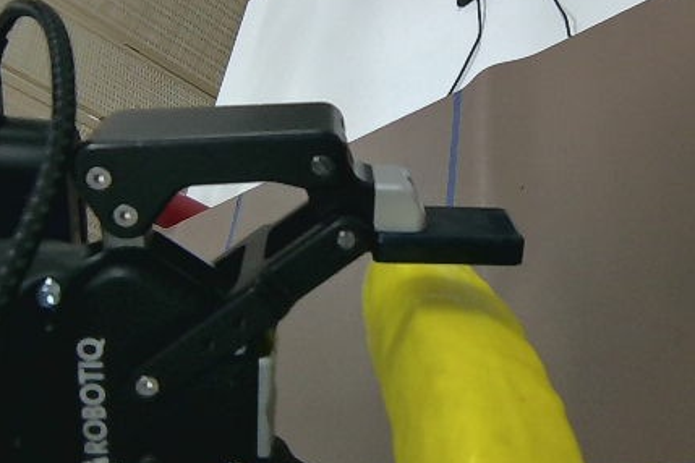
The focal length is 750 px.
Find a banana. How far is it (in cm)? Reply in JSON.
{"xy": [486, 444], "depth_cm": 15.7}
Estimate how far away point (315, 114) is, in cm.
20.2
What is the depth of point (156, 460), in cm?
20.3
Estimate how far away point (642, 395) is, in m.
0.501
